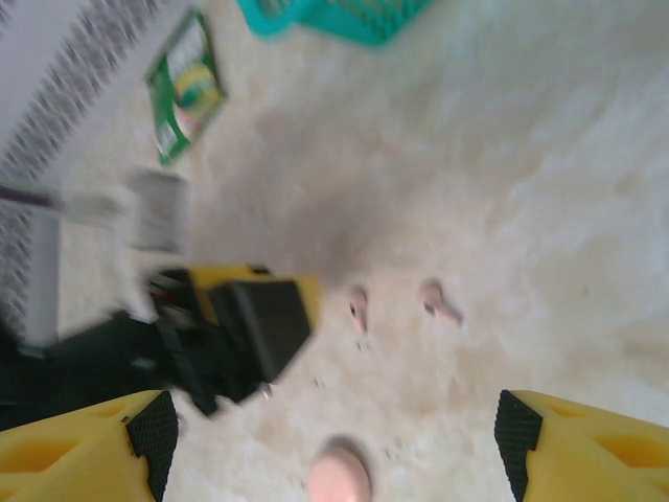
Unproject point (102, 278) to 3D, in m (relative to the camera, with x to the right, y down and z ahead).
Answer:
(-0.362, 0.036, 0.638)

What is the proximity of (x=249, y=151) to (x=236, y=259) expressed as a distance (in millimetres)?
114

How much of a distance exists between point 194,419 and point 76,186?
0.571m

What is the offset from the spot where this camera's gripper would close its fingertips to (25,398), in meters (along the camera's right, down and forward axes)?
(-0.130, 0.025, 0.077)

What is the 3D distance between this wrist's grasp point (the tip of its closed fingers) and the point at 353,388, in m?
0.221

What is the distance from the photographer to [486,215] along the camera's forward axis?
0.256 metres

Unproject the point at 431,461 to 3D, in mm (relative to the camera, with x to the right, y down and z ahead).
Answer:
(61, 130, 258)

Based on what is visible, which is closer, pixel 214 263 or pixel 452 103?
pixel 452 103

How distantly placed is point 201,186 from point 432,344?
13.17 inches

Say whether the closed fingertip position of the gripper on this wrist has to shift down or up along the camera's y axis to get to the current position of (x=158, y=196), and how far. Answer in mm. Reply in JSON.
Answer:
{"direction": "up", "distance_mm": 66}

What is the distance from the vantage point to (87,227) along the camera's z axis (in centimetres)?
71.1

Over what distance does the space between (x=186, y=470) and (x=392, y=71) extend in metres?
0.433

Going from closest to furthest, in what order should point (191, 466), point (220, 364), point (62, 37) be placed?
point (220, 364)
point (191, 466)
point (62, 37)

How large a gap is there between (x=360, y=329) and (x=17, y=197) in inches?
33.51

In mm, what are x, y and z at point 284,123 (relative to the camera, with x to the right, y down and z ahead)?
(-48, -127, 396)

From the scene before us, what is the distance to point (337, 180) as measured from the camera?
1.123 ft

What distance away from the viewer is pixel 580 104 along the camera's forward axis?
0.752 feet

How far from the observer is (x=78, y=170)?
2.539ft

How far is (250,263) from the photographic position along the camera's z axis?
40.2 centimetres

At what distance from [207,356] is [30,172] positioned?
0.818 meters

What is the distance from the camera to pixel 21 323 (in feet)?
2.469

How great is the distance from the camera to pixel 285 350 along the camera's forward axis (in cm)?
22.3

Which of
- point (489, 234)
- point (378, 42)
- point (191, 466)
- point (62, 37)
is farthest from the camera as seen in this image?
point (62, 37)

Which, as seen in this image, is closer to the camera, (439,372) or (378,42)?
(439,372)

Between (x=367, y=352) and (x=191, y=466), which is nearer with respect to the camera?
(x=367, y=352)

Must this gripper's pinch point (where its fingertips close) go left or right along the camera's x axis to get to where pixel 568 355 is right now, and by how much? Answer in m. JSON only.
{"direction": "right", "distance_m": 0.124}

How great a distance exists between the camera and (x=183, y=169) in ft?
1.682
